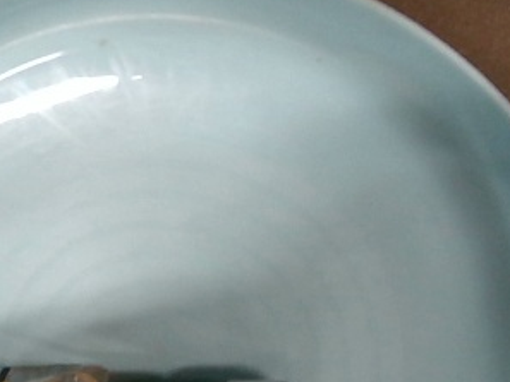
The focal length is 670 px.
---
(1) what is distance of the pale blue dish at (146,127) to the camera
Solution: 13.6 centimeters.
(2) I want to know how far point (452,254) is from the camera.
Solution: 14.5 centimeters.
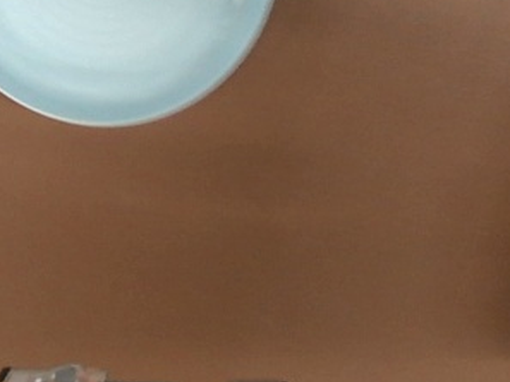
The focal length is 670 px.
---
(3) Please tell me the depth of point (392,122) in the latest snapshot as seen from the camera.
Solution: 44.6 centimeters.
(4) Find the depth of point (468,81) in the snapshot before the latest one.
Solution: 12.8 centimeters.
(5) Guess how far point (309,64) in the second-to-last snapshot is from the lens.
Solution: 13.1 centimeters.
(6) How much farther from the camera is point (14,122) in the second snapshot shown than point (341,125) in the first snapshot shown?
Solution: 23.9 centimeters.
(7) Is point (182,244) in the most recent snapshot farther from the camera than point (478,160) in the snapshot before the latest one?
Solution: Yes.
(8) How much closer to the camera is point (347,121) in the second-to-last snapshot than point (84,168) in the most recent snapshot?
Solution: 26.3 centimeters.
